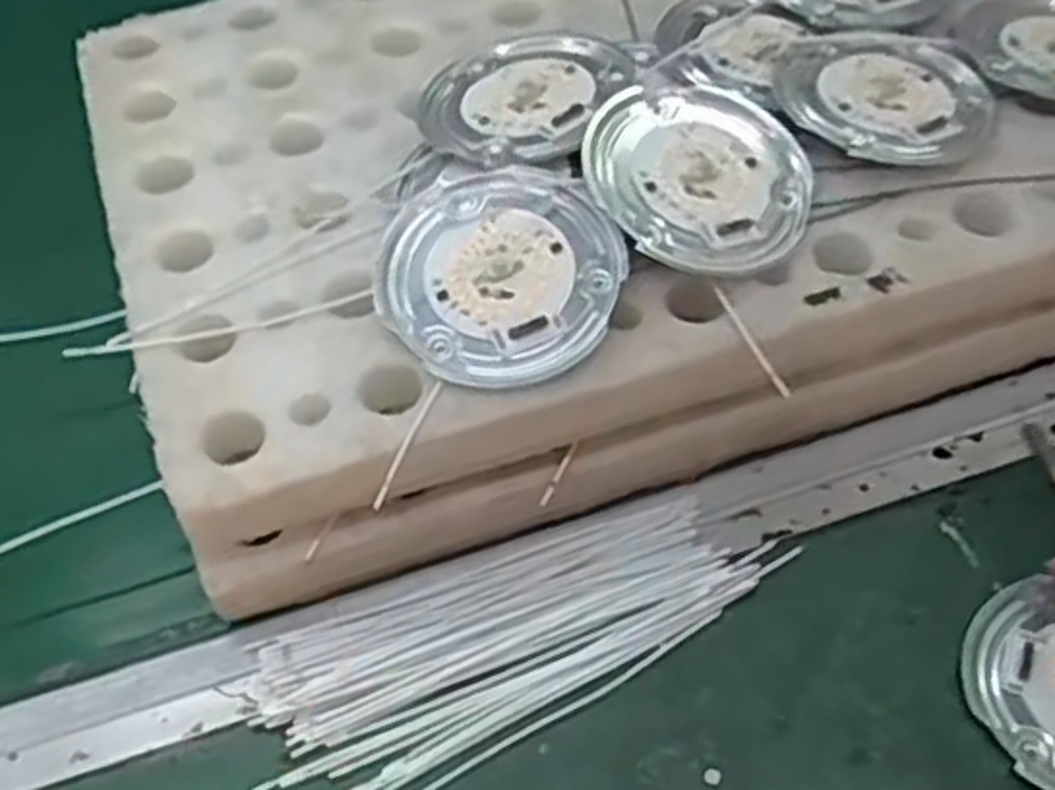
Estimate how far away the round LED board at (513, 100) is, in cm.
52.8
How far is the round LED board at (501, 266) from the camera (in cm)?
47.1
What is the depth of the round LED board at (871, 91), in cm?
52.3
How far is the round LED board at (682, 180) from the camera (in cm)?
49.5
